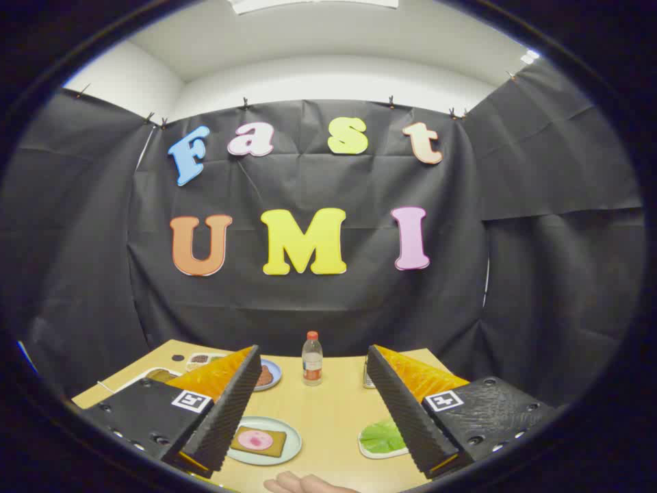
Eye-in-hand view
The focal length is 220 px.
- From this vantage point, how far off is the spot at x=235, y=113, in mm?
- The distance from the camera to the spot at x=235, y=113 is 937 mm.
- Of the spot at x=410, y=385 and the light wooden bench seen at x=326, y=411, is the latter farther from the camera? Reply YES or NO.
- YES
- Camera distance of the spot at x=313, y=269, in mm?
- The z-distance from the camera to the spot at x=313, y=269 is 916 mm.
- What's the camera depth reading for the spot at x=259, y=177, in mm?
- From the lens, the spot at x=259, y=177 is about 919 mm away.
